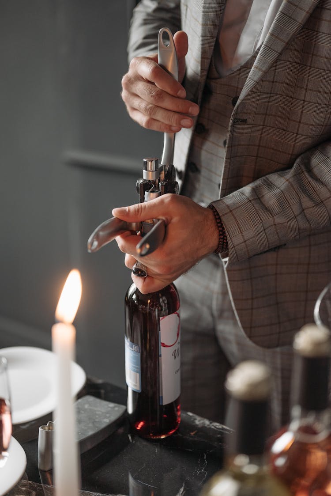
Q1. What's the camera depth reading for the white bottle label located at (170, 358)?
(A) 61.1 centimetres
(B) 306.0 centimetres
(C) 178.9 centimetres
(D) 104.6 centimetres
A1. (D)

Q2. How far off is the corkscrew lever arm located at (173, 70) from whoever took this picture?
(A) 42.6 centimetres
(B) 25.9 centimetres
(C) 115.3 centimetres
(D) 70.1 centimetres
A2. (C)

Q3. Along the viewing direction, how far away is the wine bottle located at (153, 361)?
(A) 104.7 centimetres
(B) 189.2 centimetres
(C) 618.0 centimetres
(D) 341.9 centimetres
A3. (A)

